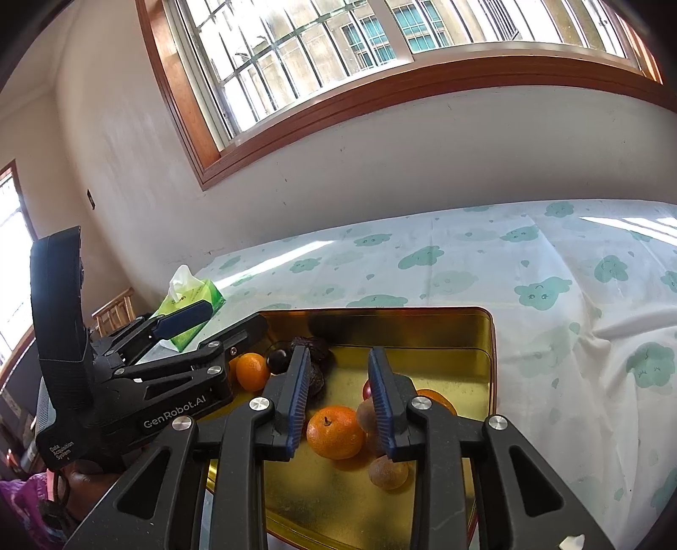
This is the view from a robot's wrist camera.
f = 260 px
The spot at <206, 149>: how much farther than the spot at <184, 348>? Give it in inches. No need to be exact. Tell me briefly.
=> Close to 15in.
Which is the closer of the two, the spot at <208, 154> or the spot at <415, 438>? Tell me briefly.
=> The spot at <415, 438> is nearer.
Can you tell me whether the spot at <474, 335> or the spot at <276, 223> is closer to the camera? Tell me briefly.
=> The spot at <474, 335> is in front.
